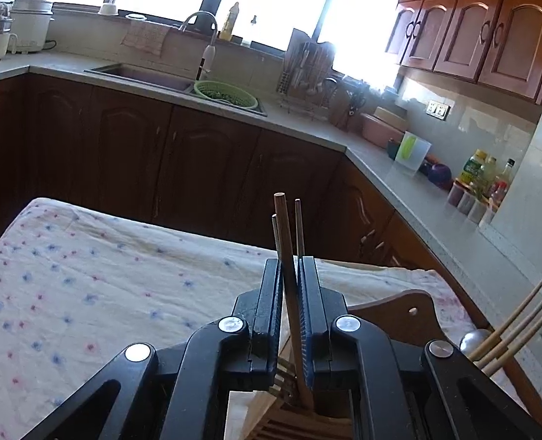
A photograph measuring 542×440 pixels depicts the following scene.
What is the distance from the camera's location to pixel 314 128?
1.314 meters

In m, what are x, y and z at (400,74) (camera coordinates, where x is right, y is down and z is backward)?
(0.858, -0.952, -1.721)

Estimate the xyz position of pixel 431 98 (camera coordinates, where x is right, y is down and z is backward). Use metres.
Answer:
(0.919, -0.679, -1.462)

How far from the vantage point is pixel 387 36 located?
1.467 m

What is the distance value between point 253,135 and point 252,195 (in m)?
0.260

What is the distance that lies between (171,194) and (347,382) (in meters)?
1.245

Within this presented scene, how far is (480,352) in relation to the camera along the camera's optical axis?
17.5cm

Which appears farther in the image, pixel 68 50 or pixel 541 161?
pixel 68 50

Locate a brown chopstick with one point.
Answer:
[288, 260]

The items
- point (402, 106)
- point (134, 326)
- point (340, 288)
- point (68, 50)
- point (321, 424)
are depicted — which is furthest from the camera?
point (402, 106)

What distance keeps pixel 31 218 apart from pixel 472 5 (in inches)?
60.65

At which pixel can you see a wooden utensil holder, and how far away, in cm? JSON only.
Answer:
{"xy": [301, 432], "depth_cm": 16.9}

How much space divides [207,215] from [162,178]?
0.253 meters

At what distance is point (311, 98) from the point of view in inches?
56.57

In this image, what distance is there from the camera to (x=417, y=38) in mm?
1196

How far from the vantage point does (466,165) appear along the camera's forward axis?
1.082 metres

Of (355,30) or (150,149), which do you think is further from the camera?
(355,30)

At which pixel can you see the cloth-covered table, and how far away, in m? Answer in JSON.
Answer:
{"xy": [79, 300], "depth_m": 0.284}

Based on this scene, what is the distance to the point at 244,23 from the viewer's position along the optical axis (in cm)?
142.6

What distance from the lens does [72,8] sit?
122.2 centimetres
